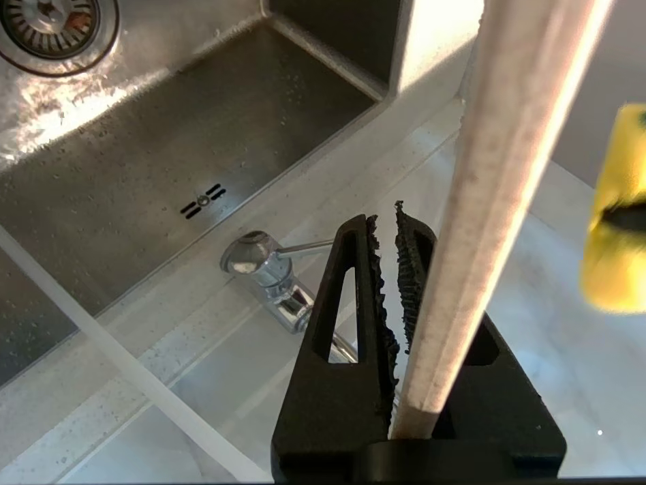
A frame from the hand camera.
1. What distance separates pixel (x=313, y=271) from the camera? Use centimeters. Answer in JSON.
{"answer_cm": 52.8}
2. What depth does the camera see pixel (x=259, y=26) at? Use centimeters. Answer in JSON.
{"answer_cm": 57.0}
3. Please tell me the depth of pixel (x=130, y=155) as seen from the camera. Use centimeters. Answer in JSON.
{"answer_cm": 48.1}
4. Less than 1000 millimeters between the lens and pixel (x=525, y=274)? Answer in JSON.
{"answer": true}
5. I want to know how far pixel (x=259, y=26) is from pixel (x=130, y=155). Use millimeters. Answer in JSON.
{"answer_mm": 240}
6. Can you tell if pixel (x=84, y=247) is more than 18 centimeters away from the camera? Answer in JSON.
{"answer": true}
